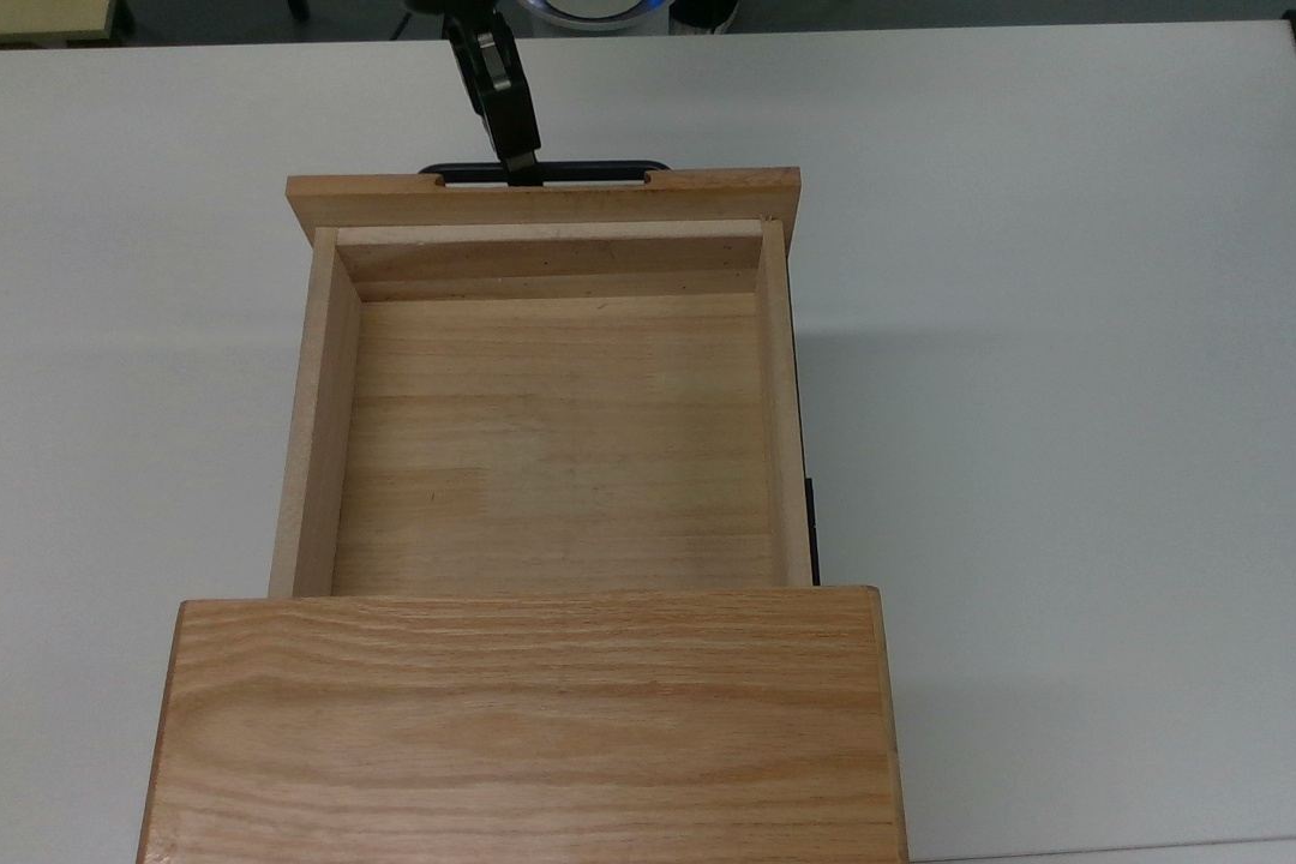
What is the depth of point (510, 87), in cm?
58.8
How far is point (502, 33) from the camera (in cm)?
59.4
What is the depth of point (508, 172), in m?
0.67
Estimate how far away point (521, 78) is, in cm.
58.7
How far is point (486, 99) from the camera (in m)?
0.59
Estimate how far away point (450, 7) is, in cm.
58.2
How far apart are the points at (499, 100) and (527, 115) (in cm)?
2.3
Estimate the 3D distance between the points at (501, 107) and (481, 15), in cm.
4.9
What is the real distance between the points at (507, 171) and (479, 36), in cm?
9.3
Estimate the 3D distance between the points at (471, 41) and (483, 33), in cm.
0.8
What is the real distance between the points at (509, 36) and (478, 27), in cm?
2.9
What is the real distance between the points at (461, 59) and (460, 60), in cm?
0.1
